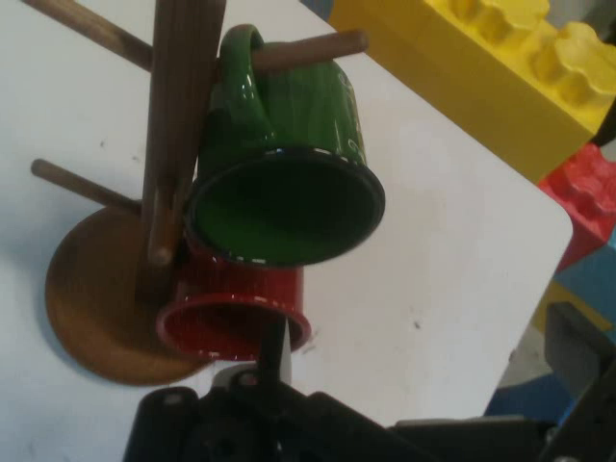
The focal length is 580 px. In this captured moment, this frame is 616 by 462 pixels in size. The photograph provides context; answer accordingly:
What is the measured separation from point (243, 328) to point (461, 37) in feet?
2.043

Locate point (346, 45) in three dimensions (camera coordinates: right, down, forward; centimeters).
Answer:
(1.4, -6.9, 21.9)

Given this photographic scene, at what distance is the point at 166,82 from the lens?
0.223 metres

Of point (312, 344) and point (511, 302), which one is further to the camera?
point (511, 302)

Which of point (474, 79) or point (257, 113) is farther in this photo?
point (474, 79)

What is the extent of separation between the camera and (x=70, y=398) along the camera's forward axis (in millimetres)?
410

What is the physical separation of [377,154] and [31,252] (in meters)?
0.325

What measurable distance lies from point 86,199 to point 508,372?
3.181 feet

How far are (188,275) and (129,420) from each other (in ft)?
0.441

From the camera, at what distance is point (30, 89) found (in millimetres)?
504

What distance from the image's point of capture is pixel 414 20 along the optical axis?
88.1cm

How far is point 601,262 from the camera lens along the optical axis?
1.001m

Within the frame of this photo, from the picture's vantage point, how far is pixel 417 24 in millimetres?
884

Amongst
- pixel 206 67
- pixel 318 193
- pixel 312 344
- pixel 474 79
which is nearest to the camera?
pixel 206 67

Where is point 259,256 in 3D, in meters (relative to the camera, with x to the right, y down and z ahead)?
(-0.025, 0.013, 0.288)

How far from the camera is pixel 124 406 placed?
1.369 ft

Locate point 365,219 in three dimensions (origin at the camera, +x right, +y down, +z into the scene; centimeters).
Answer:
(2.7, -0.5, 27.5)

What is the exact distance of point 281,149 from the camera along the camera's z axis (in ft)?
0.742

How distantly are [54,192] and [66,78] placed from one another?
0.114m

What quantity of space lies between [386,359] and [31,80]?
0.388 meters

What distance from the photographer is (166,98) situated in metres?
0.231

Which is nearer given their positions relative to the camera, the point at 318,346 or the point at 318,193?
the point at 318,193

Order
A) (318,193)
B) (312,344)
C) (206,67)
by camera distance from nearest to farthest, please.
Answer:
1. (206,67)
2. (318,193)
3. (312,344)
